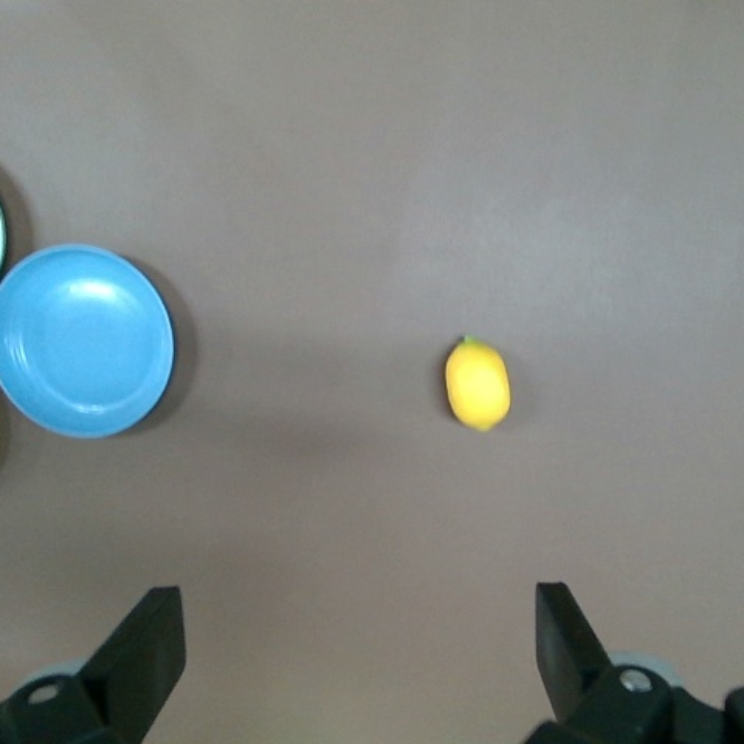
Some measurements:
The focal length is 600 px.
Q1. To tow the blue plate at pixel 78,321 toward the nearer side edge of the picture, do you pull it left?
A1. yes

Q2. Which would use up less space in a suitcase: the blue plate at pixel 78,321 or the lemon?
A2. the lemon

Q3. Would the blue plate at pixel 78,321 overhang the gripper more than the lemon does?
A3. yes

